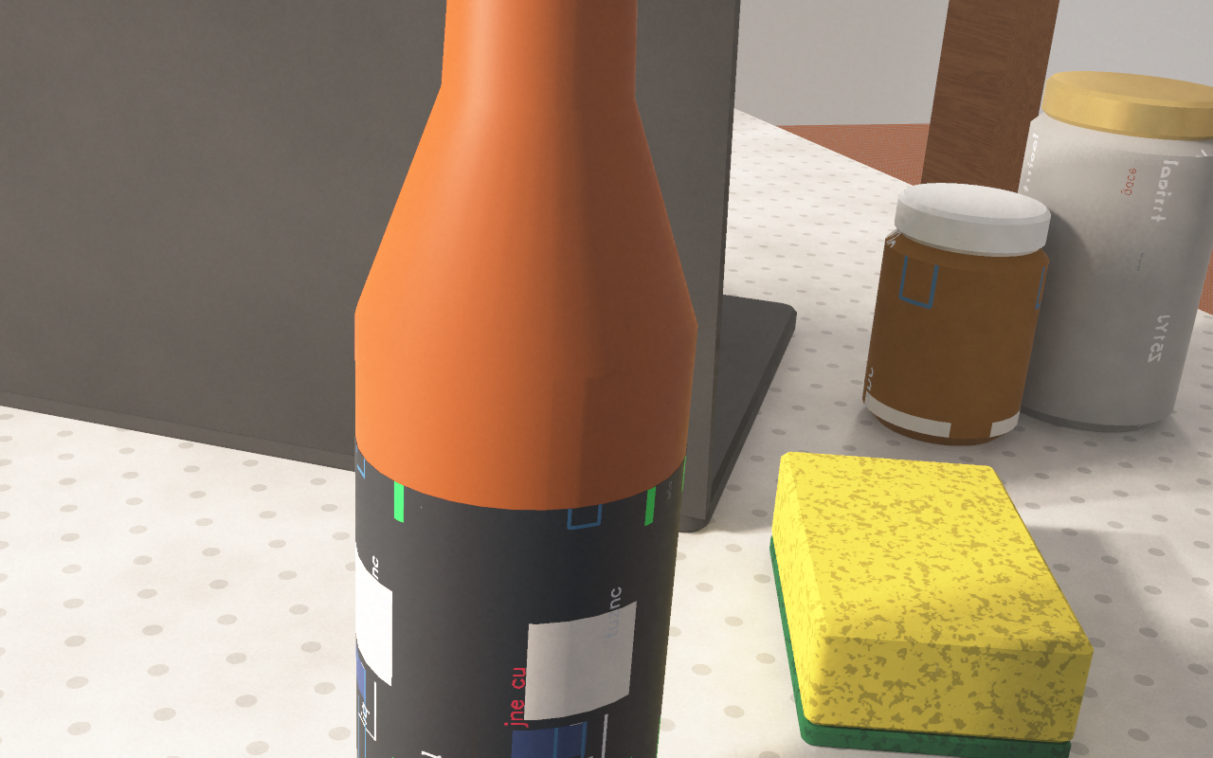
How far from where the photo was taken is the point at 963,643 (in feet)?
1.104

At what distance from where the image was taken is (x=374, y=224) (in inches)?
16.45

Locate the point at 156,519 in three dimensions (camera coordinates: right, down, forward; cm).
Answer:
(-14.8, 4.6, 44.0)

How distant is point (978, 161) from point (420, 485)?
7.778ft

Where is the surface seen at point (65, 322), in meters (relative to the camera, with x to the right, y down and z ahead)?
(-0.194, -0.020, 0.479)

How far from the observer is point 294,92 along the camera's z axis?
1.310 ft

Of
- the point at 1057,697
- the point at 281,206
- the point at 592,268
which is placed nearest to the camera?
the point at 592,268

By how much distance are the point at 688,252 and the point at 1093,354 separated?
0.766ft

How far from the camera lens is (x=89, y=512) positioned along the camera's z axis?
44.2 cm

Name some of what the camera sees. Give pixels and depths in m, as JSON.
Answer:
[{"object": "jar", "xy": [956, 313], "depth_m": 0.513}]

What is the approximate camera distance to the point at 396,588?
0.229 m

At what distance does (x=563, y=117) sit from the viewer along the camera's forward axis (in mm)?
207

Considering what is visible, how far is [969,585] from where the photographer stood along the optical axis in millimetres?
361

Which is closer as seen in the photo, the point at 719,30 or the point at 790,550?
the point at 719,30

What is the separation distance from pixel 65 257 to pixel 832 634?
0.965ft

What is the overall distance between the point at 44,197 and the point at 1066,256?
0.386 metres

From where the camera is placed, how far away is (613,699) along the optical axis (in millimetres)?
237

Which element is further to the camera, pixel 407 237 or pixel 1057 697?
pixel 1057 697
